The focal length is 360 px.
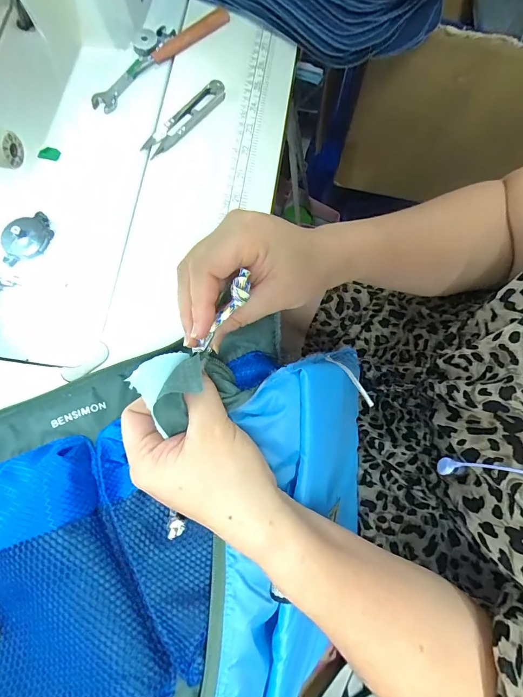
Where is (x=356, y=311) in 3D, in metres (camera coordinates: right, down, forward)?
(0.124, -0.048, 0.470)

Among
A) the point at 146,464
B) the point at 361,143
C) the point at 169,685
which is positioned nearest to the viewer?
the point at 146,464

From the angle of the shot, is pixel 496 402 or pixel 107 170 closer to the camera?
pixel 496 402

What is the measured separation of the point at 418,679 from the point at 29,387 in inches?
12.83

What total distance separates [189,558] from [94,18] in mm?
490

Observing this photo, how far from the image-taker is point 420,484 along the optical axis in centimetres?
33.2

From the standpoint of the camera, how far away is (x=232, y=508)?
190 mm

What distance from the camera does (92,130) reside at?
0.355 metres

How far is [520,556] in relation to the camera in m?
0.211

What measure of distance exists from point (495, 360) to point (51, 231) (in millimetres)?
375

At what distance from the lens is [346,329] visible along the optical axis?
476 millimetres

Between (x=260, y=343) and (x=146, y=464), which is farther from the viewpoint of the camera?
(x=260, y=343)

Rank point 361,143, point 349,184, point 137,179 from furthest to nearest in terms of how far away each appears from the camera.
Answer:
point 349,184 > point 361,143 > point 137,179

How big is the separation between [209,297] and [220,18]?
1.253 feet

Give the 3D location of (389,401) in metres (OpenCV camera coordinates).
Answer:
(0.136, 0.056, 0.383)

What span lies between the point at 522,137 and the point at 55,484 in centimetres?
63.0

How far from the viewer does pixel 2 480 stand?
0.226 m

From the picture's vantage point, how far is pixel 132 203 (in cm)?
33.5

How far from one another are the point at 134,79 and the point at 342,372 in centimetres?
36.1

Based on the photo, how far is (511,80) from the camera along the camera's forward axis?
1.315ft

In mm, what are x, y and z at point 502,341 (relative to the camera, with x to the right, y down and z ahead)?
(163, -5, 244)

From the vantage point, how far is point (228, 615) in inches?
9.17

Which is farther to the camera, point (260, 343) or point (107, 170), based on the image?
point (107, 170)
